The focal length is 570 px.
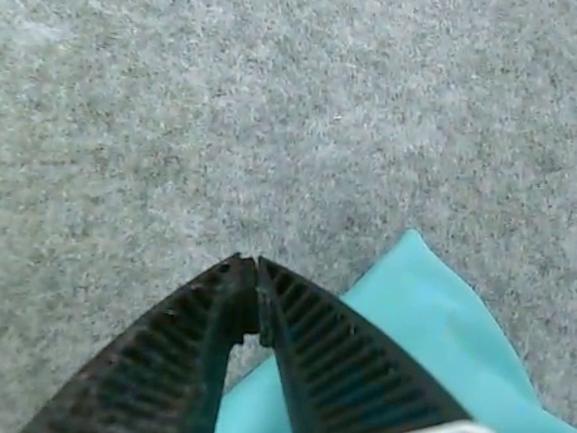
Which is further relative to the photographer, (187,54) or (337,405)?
(187,54)

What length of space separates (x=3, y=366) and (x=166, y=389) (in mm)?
91

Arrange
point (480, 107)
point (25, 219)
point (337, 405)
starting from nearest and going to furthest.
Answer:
point (337, 405) → point (25, 219) → point (480, 107)

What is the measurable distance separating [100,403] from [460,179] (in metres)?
0.139

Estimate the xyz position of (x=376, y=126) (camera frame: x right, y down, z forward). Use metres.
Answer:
(0.029, -0.030, 0.188)

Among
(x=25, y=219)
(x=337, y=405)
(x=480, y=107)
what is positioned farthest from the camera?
(x=480, y=107)

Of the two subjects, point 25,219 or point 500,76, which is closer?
point 25,219

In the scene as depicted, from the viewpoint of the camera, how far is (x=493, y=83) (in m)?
0.197

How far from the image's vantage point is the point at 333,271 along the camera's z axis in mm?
179

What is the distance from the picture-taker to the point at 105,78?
17.7cm

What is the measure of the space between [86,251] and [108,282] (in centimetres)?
1.1

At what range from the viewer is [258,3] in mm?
188

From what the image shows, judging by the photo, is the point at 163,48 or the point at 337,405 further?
the point at 163,48

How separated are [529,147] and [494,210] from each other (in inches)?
1.04

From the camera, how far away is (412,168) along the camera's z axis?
18.8cm

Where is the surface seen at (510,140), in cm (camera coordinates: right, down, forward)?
(7.6, -2.6, 19.5)

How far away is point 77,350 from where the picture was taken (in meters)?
0.165

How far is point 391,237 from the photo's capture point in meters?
0.184

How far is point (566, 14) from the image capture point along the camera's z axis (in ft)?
0.675

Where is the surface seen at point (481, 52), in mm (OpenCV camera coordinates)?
(68, -58, 198)

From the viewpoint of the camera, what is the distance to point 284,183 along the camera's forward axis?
18.1 centimetres

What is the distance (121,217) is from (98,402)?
3.51 inches

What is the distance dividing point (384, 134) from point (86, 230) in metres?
0.099
